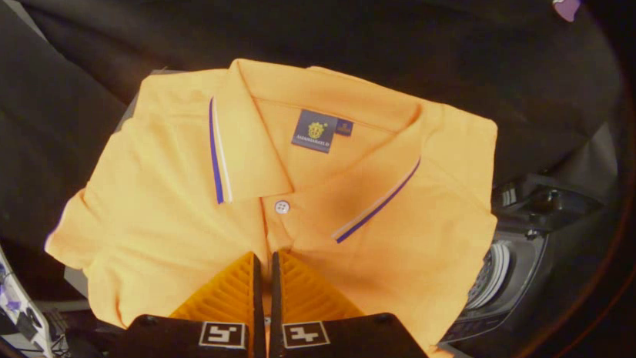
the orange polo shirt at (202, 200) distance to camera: 16.5 centimetres.
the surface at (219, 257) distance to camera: 15.0 centimetres.
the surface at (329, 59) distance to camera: 54.5 centimetres.
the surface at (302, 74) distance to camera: 17.8 centimetres.
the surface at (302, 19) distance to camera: 40.6 centimetres.
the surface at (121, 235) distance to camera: 15.2 centimetres.
